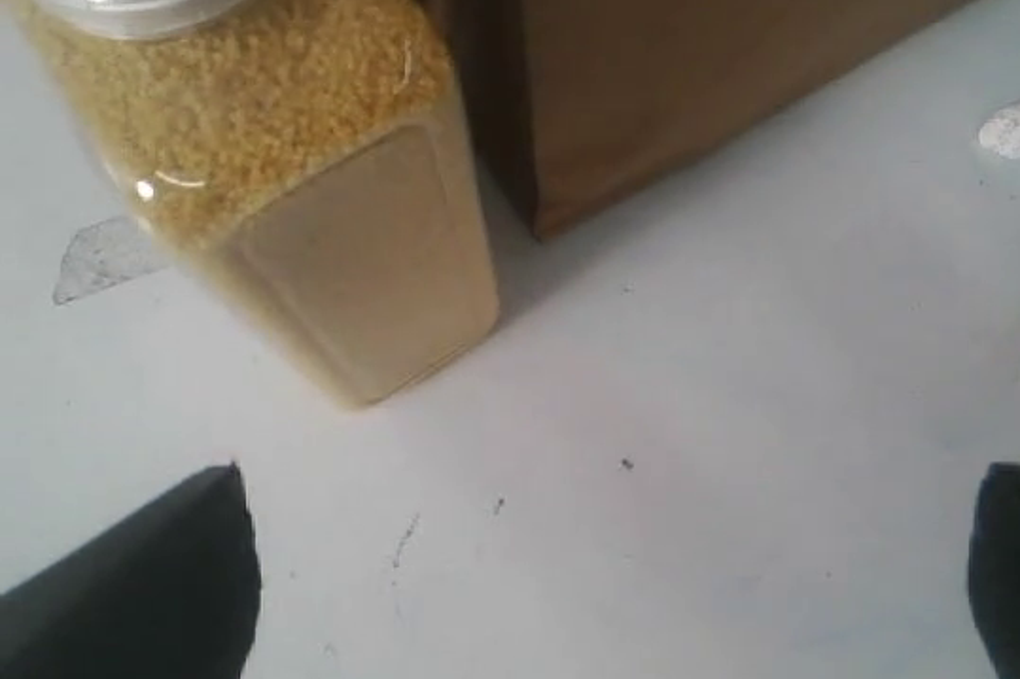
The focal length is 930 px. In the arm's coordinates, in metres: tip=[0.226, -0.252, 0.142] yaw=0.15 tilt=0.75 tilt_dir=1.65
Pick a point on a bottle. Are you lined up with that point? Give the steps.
Bottle: pixel (267, 137)
Where the gripper would land if lowered straight down: (575, 599)
Gap right in the image: about -0.051 m
Gap up in the image: about 0.056 m
Image right, in the arm's axes = (cos(yaw), sin(yaw)) = (cos(0.15), sin(0.15)) = (0.989, 0.149)
Image up, in the arm's axes = (-sin(yaw), cos(yaw)) = (-0.149, 0.989)
Move = gap right * image right + gap up * image up = -0.051 * (0.989, 0.149) + 0.056 * (-0.149, 0.989) = (-0.059, 0.048) m
Target = tip + move = (0.226, -0.252) + (-0.059, 0.048) = (0.167, -0.204) m
Distance to move = sqrt((-0.059)^2 + 0.048^2) = 0.076 m
Lined up (within 0.02 m)? 0.076 >= 0.02, so no
